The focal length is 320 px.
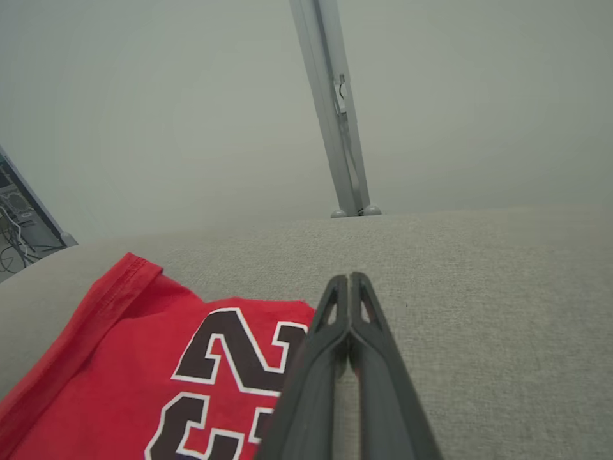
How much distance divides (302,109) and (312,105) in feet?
0.071

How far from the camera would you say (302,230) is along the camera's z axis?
0.404 metres

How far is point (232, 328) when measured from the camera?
18.6 centimetres

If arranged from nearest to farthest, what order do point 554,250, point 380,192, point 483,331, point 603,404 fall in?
point 603,404 → point 483,331 → point 554,250 → point 380,192

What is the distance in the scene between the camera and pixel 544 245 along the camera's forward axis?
25.0 cm

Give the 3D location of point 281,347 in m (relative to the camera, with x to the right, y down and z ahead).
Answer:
(-0.014, 0.064, 0.171)

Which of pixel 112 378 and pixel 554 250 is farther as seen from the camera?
pixel 554 250

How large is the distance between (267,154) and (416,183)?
1.079 ft

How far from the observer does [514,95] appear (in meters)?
0.497

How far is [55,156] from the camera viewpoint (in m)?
0.956

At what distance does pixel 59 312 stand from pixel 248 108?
486 millimetres

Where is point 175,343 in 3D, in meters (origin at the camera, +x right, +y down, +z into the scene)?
(-0.080, 0.069, 0.197)

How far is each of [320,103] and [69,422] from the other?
59.1cm

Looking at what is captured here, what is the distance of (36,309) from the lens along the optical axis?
40.1cm

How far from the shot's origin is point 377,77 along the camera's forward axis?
0.570 m

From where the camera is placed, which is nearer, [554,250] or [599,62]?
[554,250]

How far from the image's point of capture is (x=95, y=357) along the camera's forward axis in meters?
0.211

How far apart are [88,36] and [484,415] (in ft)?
3.086

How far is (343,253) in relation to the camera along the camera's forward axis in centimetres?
31.7

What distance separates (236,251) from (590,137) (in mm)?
595

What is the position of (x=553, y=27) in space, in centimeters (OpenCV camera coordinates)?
(36.4, -30.2, 43.6)

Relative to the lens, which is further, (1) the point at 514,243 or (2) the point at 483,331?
(1) the point at 514,243

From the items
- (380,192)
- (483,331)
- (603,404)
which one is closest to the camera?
(603,404)
